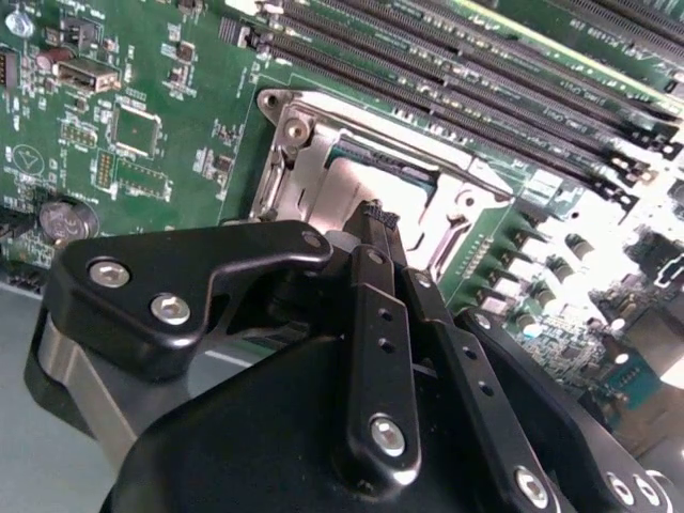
What's the depth of point [96, 384] in this frame? [millimetres] Roughly is fine. Say it as you would aloud.
Answer: Sixty-six millimetres.
Range to point [232, 284]? [millimetres] Roughly is fine. Say it as you would aloud.
Answer: Ninety-one millimetres.
Depth to point [641, 103], please. [millimetres] Roughly is fine. Say it as you would aloud.
Answer: One hundred thirty-eight millimetres.
